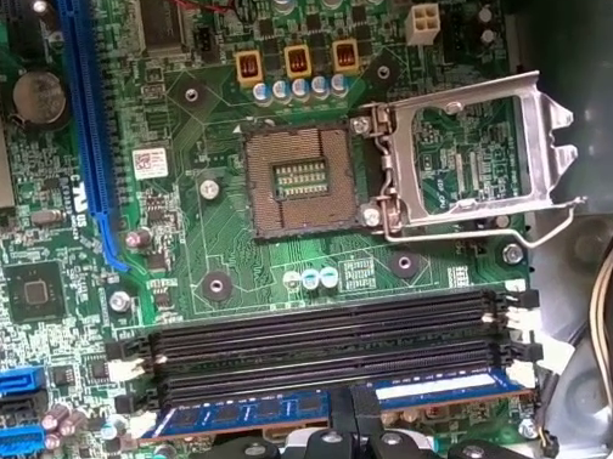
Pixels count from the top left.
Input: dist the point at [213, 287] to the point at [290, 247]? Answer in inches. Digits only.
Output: 1.3
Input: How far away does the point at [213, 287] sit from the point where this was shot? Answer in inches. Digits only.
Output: 7.4
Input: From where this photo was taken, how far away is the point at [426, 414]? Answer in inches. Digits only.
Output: 7.2
